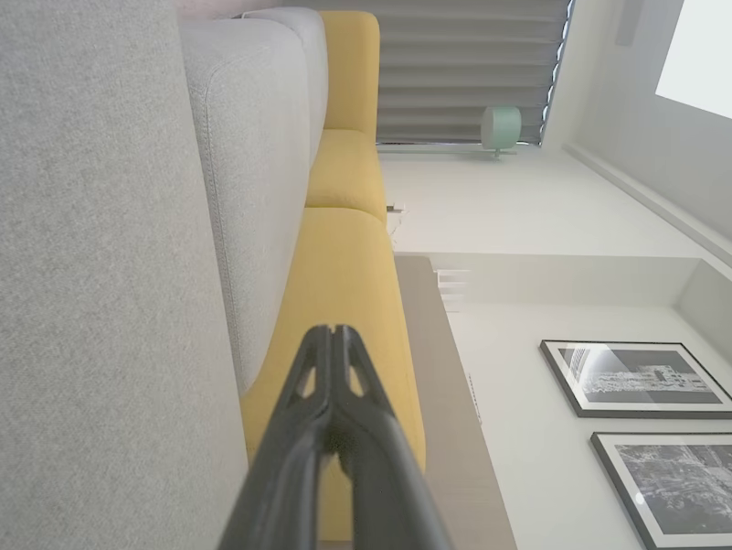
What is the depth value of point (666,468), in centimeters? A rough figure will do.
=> 143 cm, roughly.
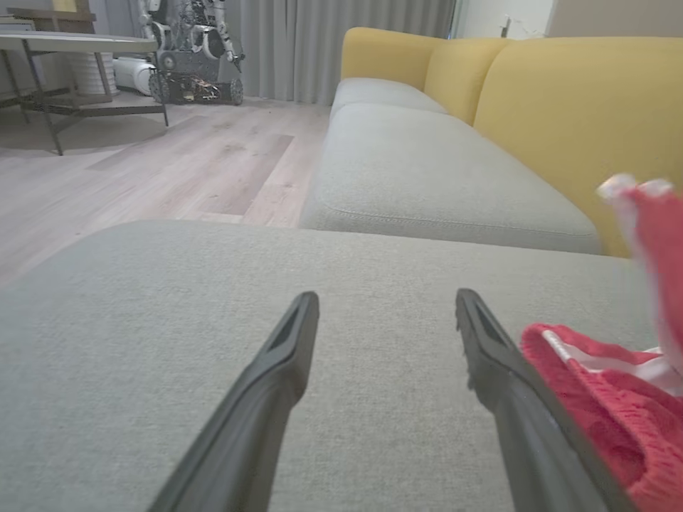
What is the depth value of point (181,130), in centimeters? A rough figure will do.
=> 218 cm, roughly.
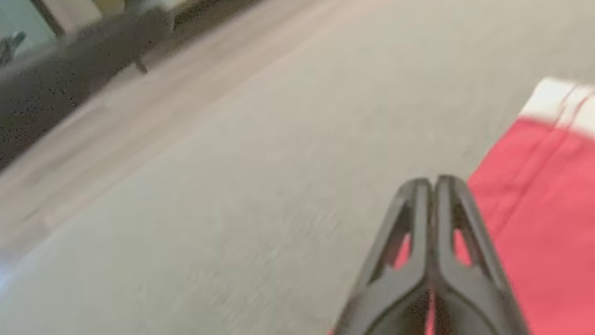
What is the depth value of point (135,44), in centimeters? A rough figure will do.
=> 21 cm, roughly.
